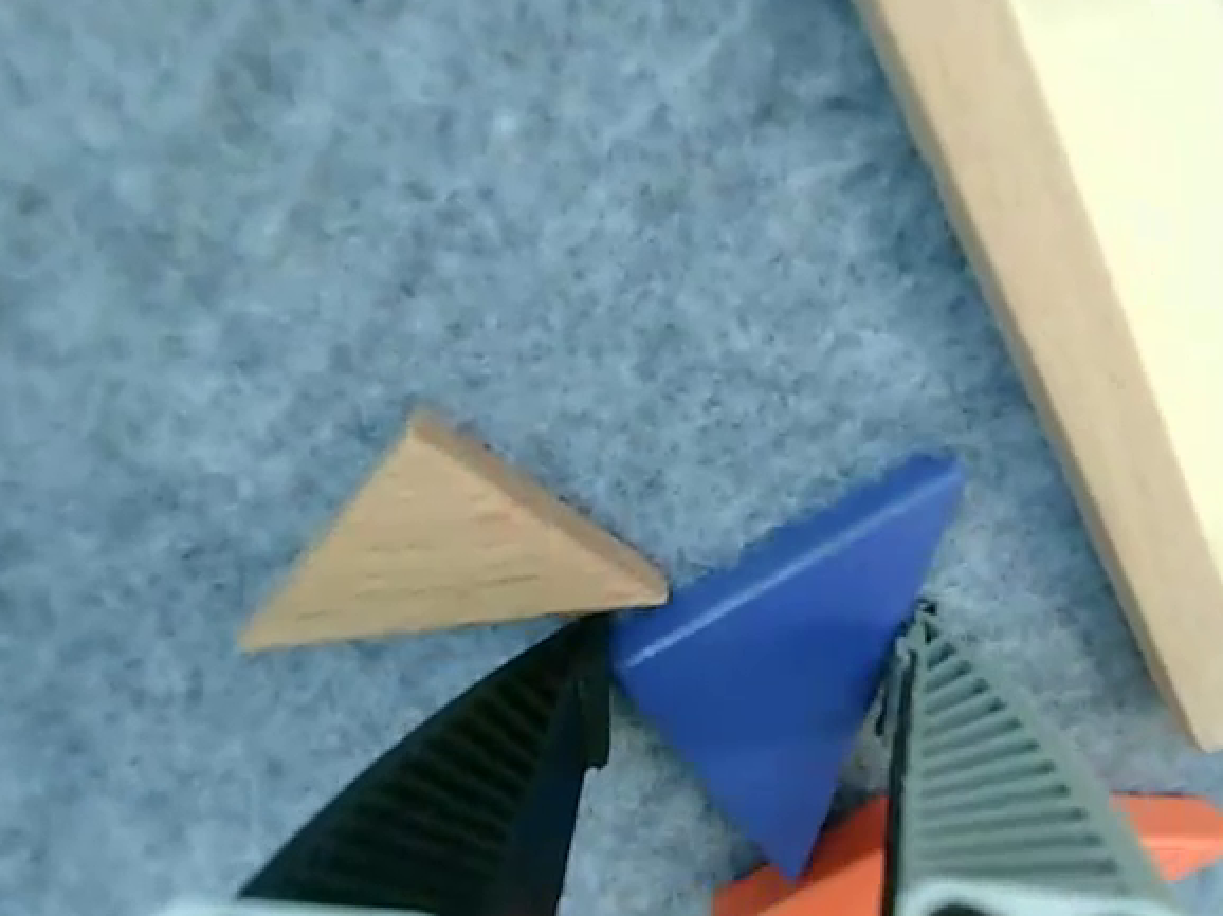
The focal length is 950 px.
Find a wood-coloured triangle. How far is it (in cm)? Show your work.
Position in the image: (443, 546)
Endpoints: (429, 410), (454, 626)
Span in the image = sqrt((454 - 429)^2 + (626 - 410)^2) = 217 px
Real span: about 2.4 cm
Depth = focal length * real span / span in the image = 950 * 2.4 / 217 = 10.5 cm
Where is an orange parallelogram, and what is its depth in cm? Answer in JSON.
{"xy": [847, 902], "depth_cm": 13.2}
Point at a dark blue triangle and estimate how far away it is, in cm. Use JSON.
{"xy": [783, 648], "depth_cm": 11.2}
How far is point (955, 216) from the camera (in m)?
0.09
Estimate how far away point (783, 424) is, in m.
0.11
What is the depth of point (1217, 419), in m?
0.11
